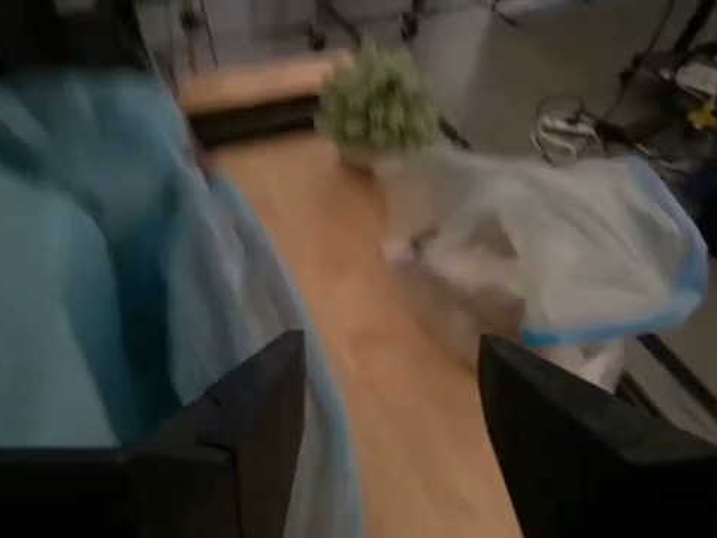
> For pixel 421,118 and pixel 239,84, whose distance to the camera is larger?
pixel 239,84
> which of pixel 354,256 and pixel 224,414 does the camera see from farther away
pixel 354,256
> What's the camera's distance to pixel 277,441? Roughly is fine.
about 8 cm
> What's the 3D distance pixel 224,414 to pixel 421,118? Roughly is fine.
about 53 cm
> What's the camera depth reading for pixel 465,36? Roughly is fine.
about 283 cm
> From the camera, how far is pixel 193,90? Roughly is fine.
about 67 cm
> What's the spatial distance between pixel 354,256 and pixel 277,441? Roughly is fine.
about 49 cm
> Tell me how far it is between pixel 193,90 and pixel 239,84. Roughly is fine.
about 7 cm
